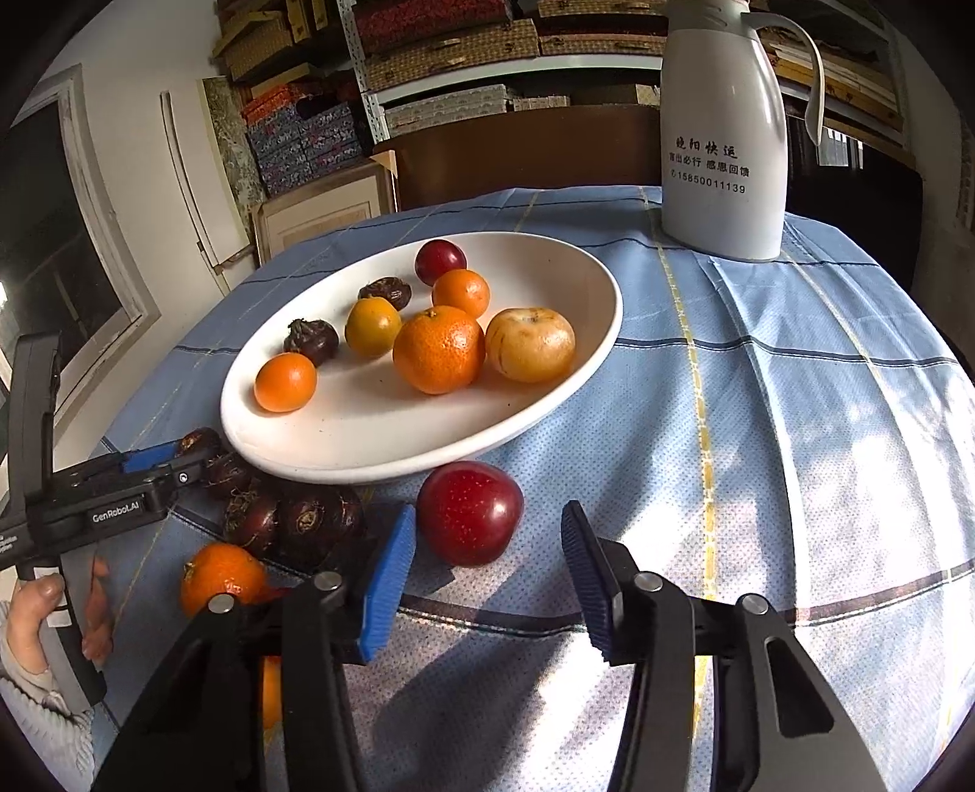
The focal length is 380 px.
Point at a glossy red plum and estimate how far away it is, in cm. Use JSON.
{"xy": [470, 513], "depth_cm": 12.0}
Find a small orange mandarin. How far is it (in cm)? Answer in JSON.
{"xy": [223, 576], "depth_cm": 10.8}
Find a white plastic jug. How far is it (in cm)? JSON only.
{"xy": [723, 134], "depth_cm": 20.6}
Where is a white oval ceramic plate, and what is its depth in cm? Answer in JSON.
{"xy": [293, 451], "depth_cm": 17.3}
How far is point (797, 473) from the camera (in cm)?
12.8
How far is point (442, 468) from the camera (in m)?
0.13
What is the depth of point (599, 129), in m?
0.79
